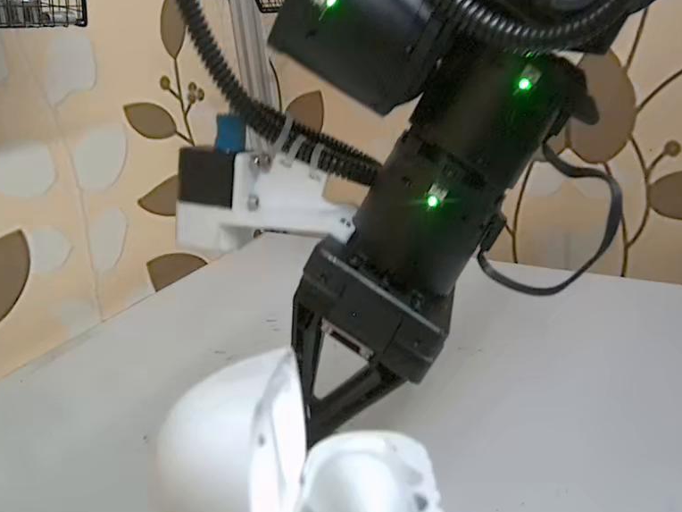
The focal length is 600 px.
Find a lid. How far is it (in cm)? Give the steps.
Location: (229, 443)
Endpoints: (155, 454), (300, 478)
Size in the image = √((300 - 155)² + (478 - 454)²) = 147 px
Physical size ≈ 1.9 cm
Depth = focal length · physical size / size in the image = 600 · 1.9 / 147 = 7.8 cm
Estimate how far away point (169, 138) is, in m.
0.802
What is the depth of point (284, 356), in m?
0.092
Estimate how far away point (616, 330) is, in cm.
56.6
